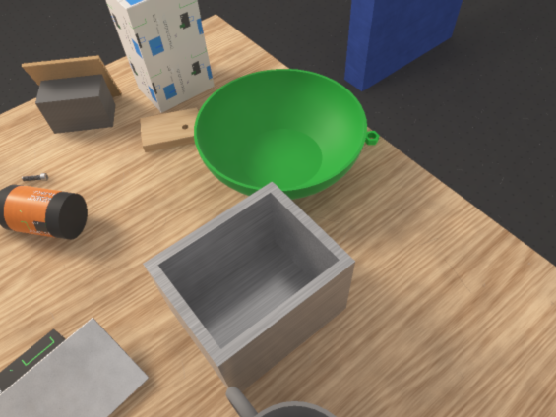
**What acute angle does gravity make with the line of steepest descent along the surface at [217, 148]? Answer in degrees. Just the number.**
47

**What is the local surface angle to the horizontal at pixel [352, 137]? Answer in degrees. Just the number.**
54

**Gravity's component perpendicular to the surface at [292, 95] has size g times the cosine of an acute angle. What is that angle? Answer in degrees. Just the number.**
50

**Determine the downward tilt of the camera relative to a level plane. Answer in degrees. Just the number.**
53

